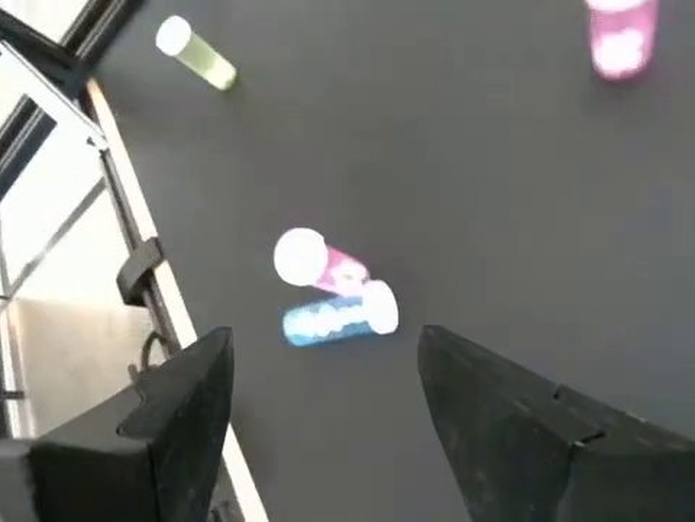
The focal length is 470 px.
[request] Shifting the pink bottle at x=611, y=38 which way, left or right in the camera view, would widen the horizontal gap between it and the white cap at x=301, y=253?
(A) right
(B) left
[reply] A
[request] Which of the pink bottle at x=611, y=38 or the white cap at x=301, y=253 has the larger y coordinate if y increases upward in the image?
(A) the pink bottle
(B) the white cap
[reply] A
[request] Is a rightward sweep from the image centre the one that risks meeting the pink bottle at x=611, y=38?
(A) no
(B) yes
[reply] B
